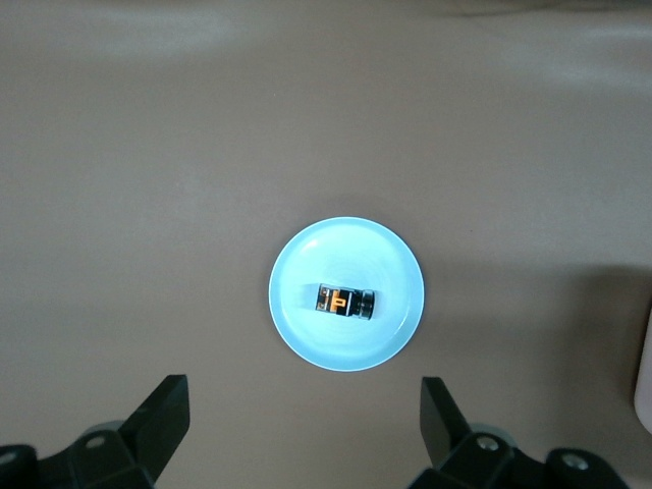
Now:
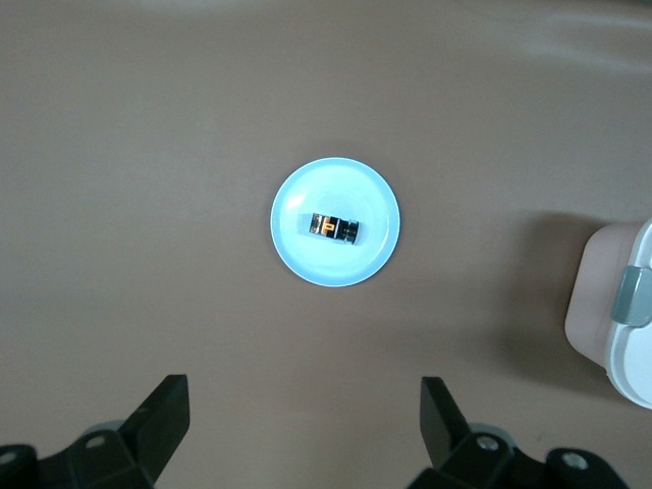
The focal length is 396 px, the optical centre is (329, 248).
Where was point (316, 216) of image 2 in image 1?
[323, 290]
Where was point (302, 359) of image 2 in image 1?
[315, 456]
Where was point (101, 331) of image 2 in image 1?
[75, 434]
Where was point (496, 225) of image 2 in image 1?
[540, 285]
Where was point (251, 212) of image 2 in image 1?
[245, 284]
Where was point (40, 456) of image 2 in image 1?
on the gripper
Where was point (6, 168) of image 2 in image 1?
out of view
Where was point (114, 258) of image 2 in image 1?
[87, 346]
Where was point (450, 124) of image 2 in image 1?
[477, 168]
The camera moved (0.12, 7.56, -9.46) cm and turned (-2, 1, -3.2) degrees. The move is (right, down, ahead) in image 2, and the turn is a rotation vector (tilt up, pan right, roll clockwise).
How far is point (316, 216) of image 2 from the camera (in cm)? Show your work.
In image 1: (323, 290)
Lens distortion: small
Without the rotation = (323, 290) rotated by (2, -1, 3.2) degrees = (314, 275)
Shift in y = 275 − 216 = 59 px
Pixels from centre = 275 − 248 = 27 px
Depth = (focal length × move down − pixels from centre × move ahead) / shift = (396 × 7.56 − 27 × (-9.46)) / 59 = (2993.76 − (-255.42)) / 59 = 3249.18 / 59 = 55.1 cm
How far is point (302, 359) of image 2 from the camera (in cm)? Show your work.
In image 1: (315, 456)
Lens distortion: small
Without the rotation = (315, 456) rotated by (2, -1, 3.2) degrees = (297, 438)
Shift in y = 438 − 359 = 79 px
Pixels from centre = 438 − 248 = 190 px
Depth = (focal length × move down − pixels from centre × move ahead) / shift = (396 × 7.56 − 190 × (-9.46)) / 79 = (2993.76 − (-1797.4)) / 79 = 4791.16 / 79 = 60.6 cm
